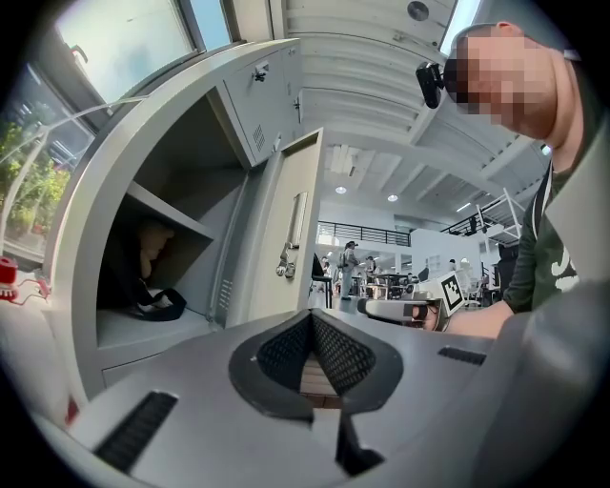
The range from the camera to the surface at (183, 289) is 309 mm.
Relative to the camera, the surface at (335, 114) sits at a depth of 1698 mm.
The surface at (254, 161) sits 389 mm from the camera.
Looking through the camera, the surface at (257, 281) is about 234 mm away.
Judging by eye, the surface at (362, 165) is 4105 mm from the camera.
Measured from the camera, the surface at (254, 224) sits behind the surface at (360, 359) by 213 mm.
A string stretched from the surface at (254, 224) to the surface at (257, 281) would measure 108 mm.
